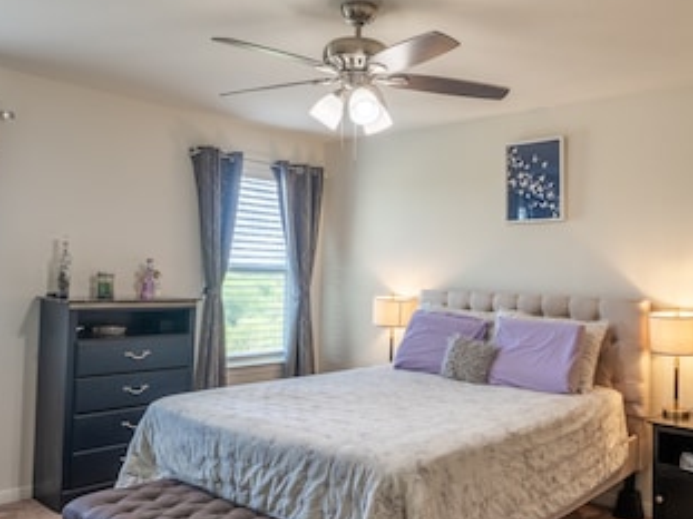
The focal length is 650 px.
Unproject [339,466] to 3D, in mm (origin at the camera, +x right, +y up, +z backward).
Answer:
(-14, -742, -2345)

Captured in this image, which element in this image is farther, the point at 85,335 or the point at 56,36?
the point at 85,335

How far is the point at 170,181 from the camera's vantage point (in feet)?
15.8

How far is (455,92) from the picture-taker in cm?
297

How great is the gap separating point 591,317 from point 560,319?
195 millimetres

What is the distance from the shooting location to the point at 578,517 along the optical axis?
3.75 metres

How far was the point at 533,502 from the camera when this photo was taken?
2784 millimetres

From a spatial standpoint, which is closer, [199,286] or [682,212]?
[682,212]

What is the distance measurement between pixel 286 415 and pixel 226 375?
2182 millimetres

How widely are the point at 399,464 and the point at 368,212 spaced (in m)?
3.47

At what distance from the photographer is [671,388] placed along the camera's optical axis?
3.74m

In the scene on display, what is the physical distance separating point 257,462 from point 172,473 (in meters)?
0.62

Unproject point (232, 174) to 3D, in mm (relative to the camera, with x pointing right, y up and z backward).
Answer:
(-828, 633, -5027)

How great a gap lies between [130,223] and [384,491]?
3.05 metres

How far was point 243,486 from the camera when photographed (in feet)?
8.64

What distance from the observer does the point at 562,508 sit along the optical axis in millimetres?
2975

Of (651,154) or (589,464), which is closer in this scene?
(589,464)

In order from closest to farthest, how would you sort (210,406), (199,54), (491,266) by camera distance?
1. (210,406)
2. (199,54)
3. (491,266)

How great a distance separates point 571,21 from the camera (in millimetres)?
2876

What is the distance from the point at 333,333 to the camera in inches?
227

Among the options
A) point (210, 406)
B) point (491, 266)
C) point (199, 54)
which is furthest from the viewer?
point (491, 266)

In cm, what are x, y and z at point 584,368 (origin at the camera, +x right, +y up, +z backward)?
(135, -62, -354)

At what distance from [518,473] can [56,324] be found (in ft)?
9.16
